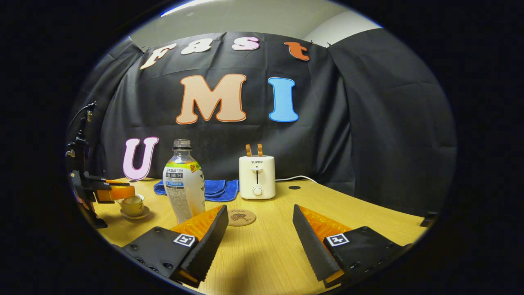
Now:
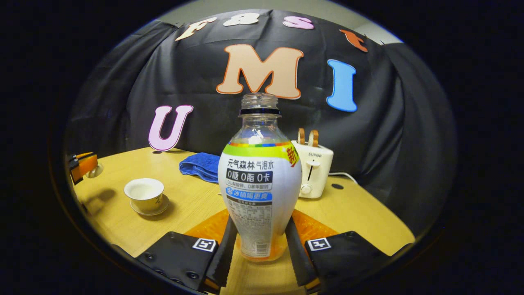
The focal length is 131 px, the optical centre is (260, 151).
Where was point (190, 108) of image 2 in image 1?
[156, 139]
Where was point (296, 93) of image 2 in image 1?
[242, 115]
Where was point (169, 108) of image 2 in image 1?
[138, 140]
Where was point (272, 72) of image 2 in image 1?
[220, 99]
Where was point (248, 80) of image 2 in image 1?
[201, 110]
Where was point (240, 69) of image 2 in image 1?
[194, 100]
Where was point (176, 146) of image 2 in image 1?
[148, 176]
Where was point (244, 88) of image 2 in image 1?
[198, 117]
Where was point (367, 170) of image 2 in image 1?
[322, 168]
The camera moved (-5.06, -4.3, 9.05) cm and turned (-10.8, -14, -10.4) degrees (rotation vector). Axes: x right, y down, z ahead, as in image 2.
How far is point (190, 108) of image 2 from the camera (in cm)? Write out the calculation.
Same point in image 1: (156, 139)
Lens distortion: too large to triangulate
Depth ≈ 59.9 cm
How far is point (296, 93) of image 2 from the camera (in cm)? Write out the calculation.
Same point in image 1: (242, 115)
Lens distortion: too large to triangulate
Depth ≈ 50.7 cm
